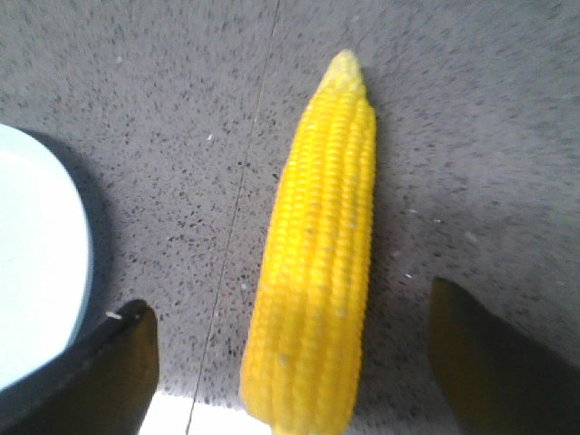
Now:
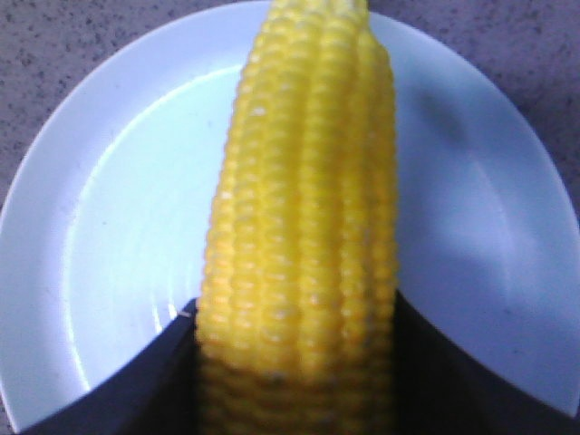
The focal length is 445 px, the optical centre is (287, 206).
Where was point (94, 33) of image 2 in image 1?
out of view
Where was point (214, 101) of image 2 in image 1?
out of view
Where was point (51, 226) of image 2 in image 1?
out of view
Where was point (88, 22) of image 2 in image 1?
out of view
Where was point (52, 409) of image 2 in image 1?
out of view
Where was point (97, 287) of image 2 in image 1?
out of view
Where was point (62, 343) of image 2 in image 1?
out of view
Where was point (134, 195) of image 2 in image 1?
out of view
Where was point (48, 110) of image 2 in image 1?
out of view
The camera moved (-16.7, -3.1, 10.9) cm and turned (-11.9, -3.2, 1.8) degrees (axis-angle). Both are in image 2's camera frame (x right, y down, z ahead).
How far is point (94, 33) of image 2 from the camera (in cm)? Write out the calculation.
In image 1: out of view, so can't triangulate
Depth by eye ≈ 17.8 cm
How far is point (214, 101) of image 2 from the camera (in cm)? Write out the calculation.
In image 1: out of view, so can't triangulate
Depth by eye ≈ 16.0 cm
